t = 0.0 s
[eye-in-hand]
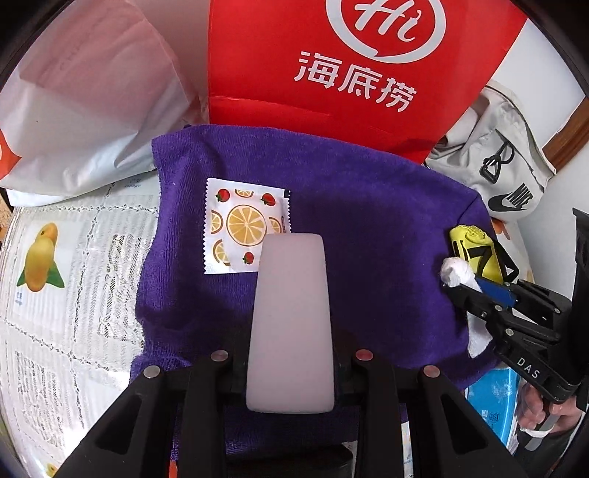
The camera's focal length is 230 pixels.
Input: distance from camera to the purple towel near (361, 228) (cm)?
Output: 18.0
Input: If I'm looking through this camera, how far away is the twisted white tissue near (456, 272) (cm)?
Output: 14.8
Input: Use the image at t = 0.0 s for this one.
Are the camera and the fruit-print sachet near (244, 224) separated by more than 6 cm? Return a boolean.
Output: true
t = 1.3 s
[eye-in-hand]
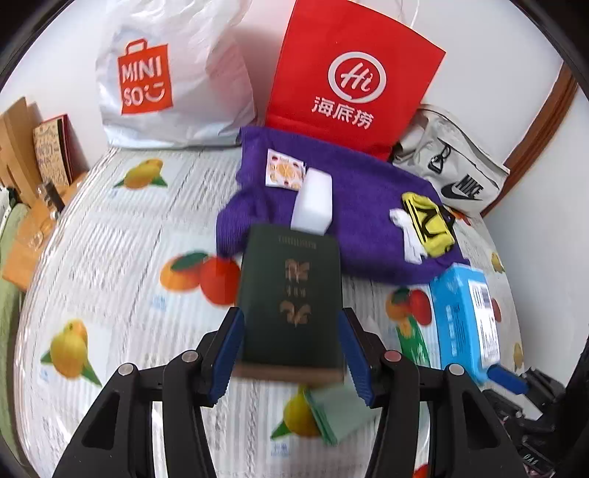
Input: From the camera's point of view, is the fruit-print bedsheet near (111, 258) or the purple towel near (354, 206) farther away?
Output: purple towel
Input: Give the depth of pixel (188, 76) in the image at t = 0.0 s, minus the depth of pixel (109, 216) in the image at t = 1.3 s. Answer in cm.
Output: -7.8
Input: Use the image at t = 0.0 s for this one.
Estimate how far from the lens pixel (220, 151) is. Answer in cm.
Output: 14.6
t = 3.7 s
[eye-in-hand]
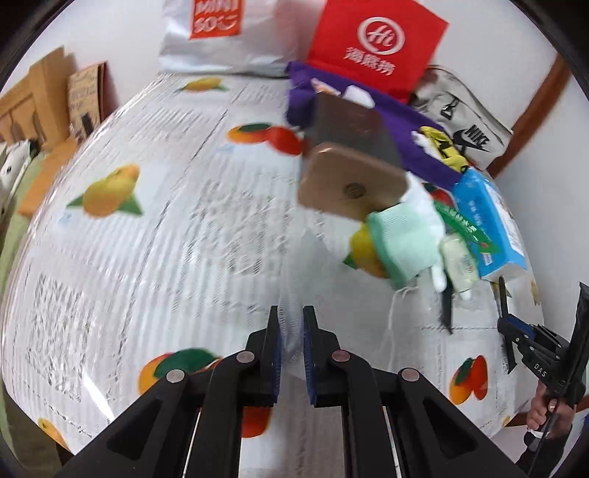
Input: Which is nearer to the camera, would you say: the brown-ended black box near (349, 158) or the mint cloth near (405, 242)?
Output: brown-ended black box
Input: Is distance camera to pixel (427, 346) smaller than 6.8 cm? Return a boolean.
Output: false
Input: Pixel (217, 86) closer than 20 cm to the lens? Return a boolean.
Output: false
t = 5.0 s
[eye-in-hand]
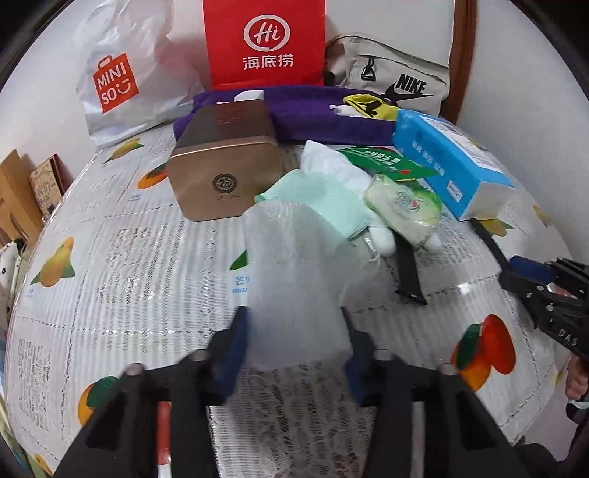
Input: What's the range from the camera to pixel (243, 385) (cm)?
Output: 10.4
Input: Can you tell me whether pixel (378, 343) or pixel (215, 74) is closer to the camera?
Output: pixel (378, 343)
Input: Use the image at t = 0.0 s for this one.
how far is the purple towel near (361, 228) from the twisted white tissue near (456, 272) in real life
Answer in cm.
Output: 9.1
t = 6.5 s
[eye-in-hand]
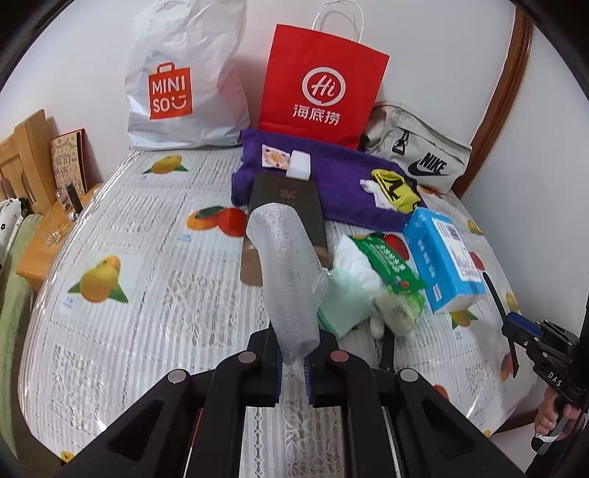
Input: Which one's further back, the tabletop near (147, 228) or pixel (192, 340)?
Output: tabletop near (147, 228)
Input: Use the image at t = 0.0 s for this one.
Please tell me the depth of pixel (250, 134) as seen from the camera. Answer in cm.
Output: 15.1
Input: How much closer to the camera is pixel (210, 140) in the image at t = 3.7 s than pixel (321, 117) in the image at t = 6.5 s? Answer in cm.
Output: 19.9
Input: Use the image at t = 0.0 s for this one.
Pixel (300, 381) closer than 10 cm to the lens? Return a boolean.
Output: true
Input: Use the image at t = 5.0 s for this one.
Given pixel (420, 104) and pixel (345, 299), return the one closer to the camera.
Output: pixel (345, 299)
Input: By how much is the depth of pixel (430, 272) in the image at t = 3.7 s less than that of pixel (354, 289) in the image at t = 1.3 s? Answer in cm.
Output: 5.0
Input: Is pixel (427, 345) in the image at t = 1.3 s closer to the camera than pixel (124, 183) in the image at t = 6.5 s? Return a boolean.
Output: true
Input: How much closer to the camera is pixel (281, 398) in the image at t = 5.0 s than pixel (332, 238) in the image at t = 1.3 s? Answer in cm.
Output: 9.1
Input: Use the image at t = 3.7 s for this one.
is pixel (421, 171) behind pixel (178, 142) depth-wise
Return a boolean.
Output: true
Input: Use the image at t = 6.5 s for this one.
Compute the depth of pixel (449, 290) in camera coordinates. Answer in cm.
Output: 23.4
